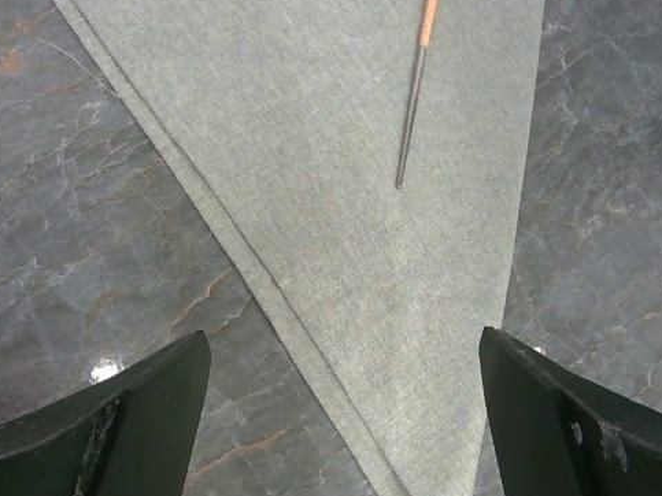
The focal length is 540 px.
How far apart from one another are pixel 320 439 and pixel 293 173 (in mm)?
169

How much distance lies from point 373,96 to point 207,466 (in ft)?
0.850

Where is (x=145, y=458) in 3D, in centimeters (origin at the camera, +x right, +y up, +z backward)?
(-3.6, -4.1, -10.3)

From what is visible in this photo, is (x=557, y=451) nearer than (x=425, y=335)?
Yes

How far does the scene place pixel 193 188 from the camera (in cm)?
33.1

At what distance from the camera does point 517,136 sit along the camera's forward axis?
1.290 feet

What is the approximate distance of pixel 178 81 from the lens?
1.108ft

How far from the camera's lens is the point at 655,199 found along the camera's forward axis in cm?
42.1

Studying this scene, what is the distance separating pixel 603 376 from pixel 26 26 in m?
0.445

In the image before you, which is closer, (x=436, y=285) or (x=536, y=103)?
(x=436, y=285)

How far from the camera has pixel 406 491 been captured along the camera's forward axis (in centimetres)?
33.8

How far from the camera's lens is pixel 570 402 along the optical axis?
0.089 meters

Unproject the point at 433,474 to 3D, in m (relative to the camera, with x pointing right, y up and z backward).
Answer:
(0.067, -0.149, -0.342)

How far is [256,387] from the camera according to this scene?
1.067 feet

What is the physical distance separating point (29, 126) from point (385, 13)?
0.240 m

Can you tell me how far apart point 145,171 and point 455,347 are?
0.744 ft

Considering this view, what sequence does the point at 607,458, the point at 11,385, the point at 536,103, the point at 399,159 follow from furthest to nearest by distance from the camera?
the point at 536,103 → the point at 399,159 → the point at 11,385 → the point at 607,458

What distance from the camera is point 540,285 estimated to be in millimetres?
384

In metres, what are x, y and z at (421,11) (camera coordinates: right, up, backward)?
(0.065, 0.168, -0.388)

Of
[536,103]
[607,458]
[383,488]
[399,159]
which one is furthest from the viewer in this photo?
[536,103]

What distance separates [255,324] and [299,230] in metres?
0.065

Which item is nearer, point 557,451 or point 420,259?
point 557,451

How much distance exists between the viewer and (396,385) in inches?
13.56
